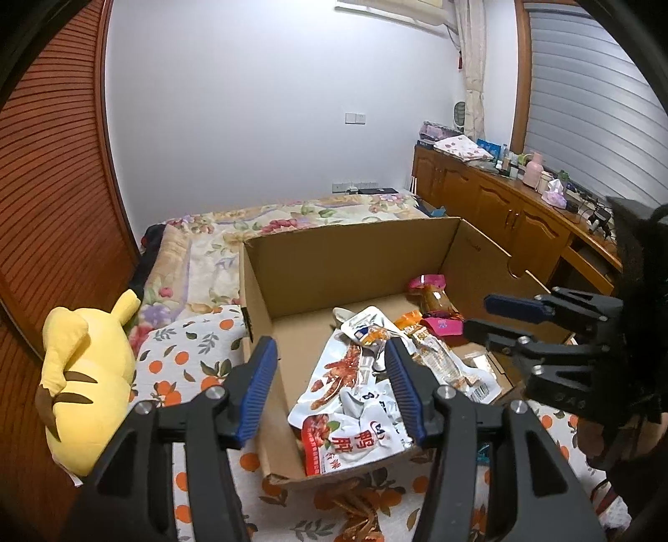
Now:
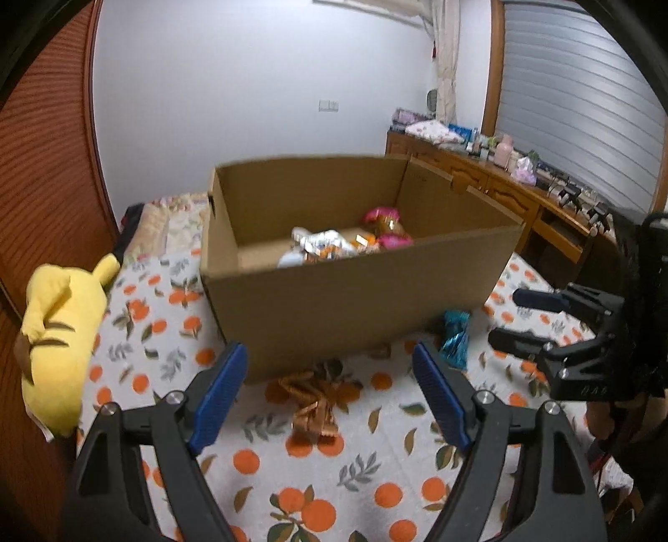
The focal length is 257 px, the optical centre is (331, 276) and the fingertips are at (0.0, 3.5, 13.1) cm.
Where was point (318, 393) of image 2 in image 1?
[366, 509]
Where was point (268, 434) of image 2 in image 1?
[317, 535]
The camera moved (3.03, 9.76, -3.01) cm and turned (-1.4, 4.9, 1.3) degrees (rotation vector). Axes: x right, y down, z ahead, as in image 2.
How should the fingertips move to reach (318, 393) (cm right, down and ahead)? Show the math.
Same point in image 1: (366, 509)
Lens distortion: too large to triangulate
Depth by eye ≈ 17.7 cm
Right of the camera ≈ -1.0 cm
Down from the camera ≈ 8.7 cm
Offset = (right, down, depth) - fingertips = (-1.0, 8.7, 17.7) - (0.0, 3.5, 13.1) = (-1.0, 5.2, 4.6) cm
Between the fingers? no
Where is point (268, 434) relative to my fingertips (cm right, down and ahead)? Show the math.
Same point in image 1: (317, 535)
Lens distortion: too large to triangulate
Depth by eye ≈ 16.8 cm
Right of the camera ≈ -4.9 cm
Down from the camera ≈ 12.3 cm
Offset = (right, down, depth) - fingertips = (-4.9, 12.3, 16.8) - (0.0, 3.5, 13.1) = (-4.9, 8.8, 3.7) cm
Between the fingers? no
